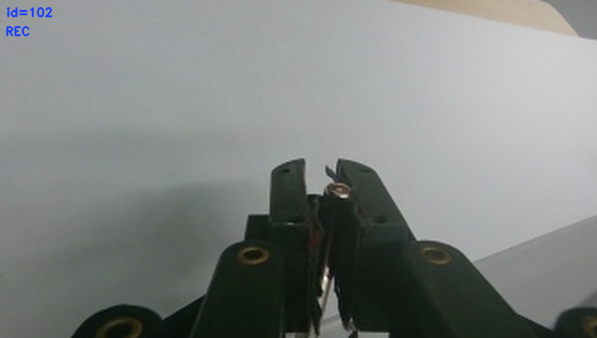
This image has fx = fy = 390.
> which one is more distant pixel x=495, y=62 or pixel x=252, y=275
pixel x=495, y=62
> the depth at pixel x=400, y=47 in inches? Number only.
10.2
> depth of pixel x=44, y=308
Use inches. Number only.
3.9
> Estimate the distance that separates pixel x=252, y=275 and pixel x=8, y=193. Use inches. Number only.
3.5
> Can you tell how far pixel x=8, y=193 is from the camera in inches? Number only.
4.3
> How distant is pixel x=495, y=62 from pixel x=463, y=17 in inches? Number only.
2.0
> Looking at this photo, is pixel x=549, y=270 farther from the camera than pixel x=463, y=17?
no
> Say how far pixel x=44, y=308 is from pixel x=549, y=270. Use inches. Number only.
8.9
